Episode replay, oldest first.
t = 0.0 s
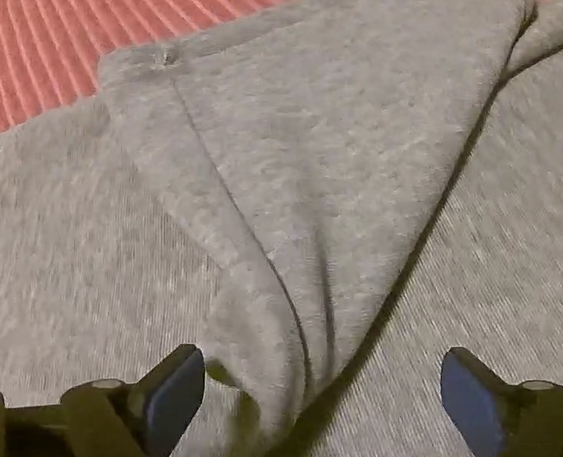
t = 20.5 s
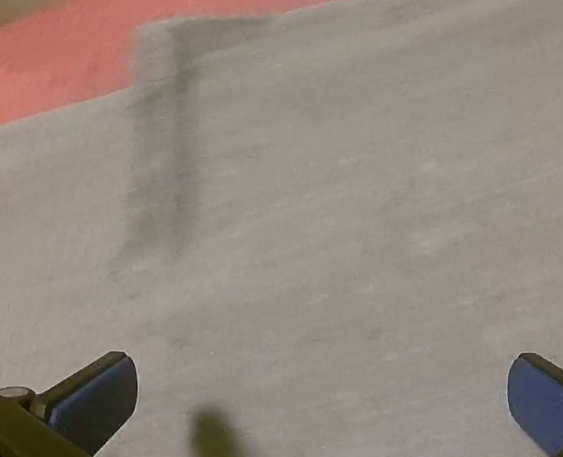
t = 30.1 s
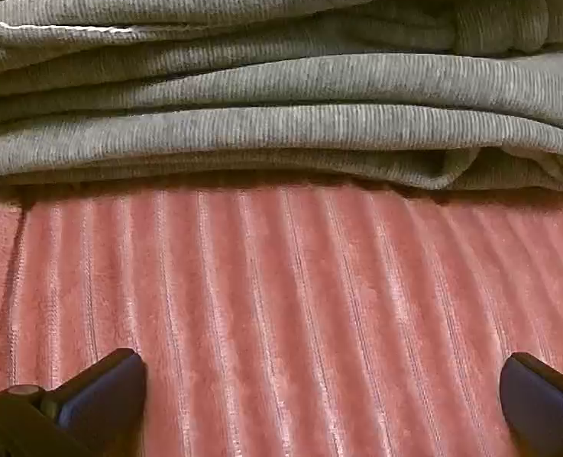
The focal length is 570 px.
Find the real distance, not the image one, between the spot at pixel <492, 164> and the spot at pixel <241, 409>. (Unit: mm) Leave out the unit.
126
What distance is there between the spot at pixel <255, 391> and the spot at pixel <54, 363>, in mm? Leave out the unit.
67
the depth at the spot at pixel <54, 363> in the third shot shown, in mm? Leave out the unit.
172
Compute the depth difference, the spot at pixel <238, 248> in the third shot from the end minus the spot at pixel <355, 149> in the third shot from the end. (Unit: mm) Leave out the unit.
-30
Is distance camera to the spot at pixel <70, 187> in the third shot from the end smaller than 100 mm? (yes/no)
No.
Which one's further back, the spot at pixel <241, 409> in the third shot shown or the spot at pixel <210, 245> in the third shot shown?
spot at pixel <210, 245> in the third shot shown
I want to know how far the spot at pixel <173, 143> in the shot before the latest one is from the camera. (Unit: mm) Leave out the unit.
244
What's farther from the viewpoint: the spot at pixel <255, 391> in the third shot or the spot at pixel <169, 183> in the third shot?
spot at pixel <169, 183> in the third shot
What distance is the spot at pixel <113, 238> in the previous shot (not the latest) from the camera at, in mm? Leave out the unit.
240
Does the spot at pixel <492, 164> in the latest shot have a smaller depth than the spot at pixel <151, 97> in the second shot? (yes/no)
Yes.
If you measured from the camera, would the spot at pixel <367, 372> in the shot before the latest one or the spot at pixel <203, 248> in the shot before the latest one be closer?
spot at pixel <367, 372> in the shot before the latest one
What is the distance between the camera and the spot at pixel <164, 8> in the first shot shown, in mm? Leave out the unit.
333
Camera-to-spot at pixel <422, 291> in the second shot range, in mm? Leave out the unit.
170
